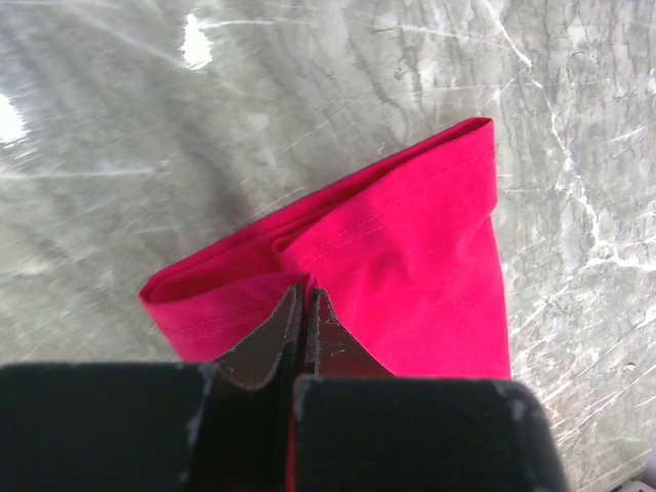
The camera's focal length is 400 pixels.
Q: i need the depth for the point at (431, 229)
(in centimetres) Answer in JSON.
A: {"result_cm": 20.4}
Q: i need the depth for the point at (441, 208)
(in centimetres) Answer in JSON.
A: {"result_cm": 20.1}
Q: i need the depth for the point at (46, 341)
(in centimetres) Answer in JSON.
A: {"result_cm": 16.4}
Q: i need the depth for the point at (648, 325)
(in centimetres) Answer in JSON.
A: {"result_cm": 37.9}
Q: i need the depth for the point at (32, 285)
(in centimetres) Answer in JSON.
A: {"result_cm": 15.2}
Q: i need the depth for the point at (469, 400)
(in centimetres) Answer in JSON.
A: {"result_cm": 3.2}
